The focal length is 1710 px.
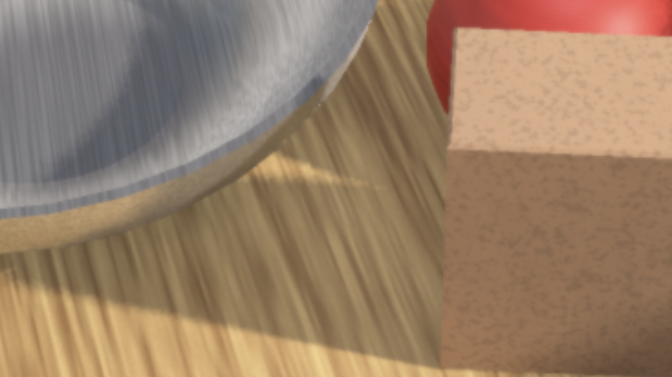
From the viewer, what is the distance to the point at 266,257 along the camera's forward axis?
414mm

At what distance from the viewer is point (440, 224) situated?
0.419 metres

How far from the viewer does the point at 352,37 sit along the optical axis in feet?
1.288

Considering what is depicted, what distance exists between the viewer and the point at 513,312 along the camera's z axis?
37.2cm

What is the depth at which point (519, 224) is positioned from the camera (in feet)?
1.150

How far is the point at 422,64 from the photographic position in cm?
45.8
